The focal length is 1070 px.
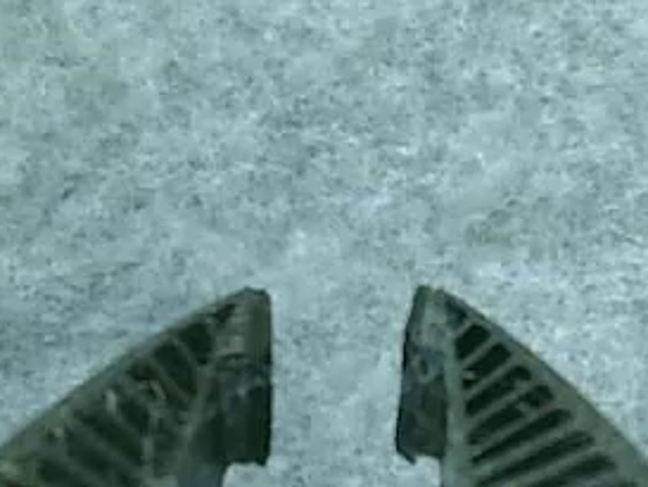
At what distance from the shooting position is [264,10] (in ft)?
0.504

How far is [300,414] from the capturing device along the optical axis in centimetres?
14.7

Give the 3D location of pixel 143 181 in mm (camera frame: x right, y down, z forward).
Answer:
(-25, -9, 150)

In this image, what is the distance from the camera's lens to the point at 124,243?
0.489 feet

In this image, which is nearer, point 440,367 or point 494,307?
point 440,367

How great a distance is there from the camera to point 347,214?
5.91 inches

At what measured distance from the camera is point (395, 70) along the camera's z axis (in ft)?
0.501

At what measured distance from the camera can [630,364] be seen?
14.9 centimetres

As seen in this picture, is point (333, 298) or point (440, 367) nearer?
point (440, 367)

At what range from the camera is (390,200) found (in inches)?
5.93

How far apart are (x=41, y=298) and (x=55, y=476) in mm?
55

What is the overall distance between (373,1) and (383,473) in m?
0.066

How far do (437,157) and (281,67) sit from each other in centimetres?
2.6

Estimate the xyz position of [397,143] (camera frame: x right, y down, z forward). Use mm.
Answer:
(10, -14, 151)

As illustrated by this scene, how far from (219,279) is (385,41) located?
42mm

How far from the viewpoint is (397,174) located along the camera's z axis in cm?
15.1

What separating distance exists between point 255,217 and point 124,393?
0.157 feet

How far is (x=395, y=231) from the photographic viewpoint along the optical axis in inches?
5.91

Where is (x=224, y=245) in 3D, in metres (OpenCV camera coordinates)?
(-0.014, 0.000, 0.149)

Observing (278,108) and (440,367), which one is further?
(278,108)

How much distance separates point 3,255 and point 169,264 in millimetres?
23
